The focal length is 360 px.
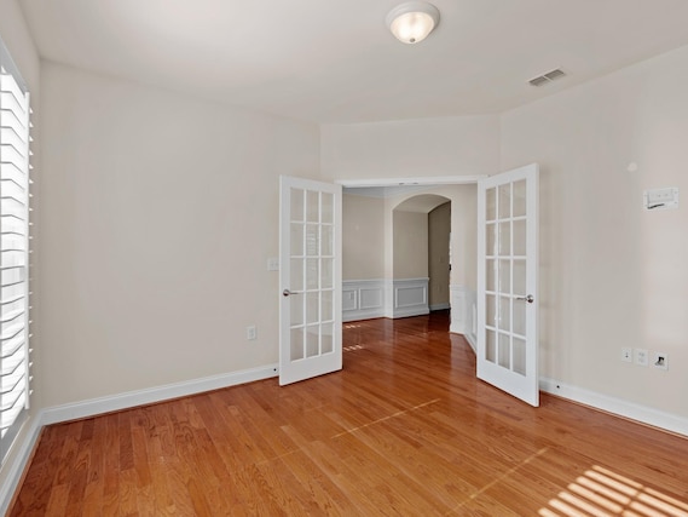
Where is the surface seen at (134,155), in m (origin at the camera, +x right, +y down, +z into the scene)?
(-1.71, -0.84, 2.97)

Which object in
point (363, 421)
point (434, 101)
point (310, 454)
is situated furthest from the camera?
point (434, 101)

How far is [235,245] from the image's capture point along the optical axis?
343 centimetres

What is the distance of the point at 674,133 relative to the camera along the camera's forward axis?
8.13 ft

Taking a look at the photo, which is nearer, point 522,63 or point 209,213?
point 522,63

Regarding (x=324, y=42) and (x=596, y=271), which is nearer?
(x=324, y=42)

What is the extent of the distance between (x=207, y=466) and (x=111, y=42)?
2.80m

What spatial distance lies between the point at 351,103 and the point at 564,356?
2978 millimetres

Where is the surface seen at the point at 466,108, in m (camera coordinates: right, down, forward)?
(1.19, -1.46, 3.45)

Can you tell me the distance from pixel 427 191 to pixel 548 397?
3729mm

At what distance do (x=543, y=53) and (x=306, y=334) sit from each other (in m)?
3.09

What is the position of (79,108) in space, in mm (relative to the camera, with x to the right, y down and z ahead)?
(-2013, -1141, 2762)

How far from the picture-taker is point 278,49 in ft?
8.14

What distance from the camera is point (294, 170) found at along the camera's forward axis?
3.79 m

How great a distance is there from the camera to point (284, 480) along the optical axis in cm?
200

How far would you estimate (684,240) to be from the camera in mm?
2433

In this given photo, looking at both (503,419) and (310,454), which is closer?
(310,454)

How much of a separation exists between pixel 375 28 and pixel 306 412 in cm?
278

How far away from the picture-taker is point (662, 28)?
222 cm

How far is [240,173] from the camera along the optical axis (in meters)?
3.46

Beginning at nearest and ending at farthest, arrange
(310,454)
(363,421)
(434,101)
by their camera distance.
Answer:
(310,454) < (363,421) < (434,101)

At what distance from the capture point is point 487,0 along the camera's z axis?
6.48 feet

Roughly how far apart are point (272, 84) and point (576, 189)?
271 cm
